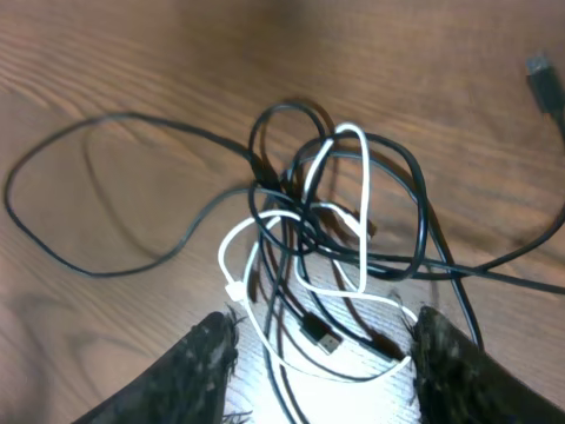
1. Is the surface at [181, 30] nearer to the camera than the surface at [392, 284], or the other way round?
The surface at [392, 284]
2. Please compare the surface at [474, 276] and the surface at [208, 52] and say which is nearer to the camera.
The surface at [474, 276]
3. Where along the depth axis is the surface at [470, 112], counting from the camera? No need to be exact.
26 centimeters
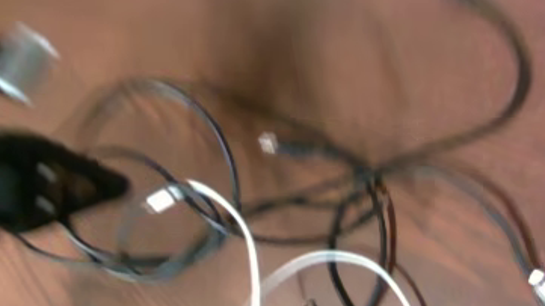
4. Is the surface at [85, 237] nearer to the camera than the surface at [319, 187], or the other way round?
The surface at [319, 187]
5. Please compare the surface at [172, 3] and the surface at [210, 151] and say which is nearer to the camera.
The surface at [210, 151]
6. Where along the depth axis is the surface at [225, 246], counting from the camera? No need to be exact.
44 centimeters
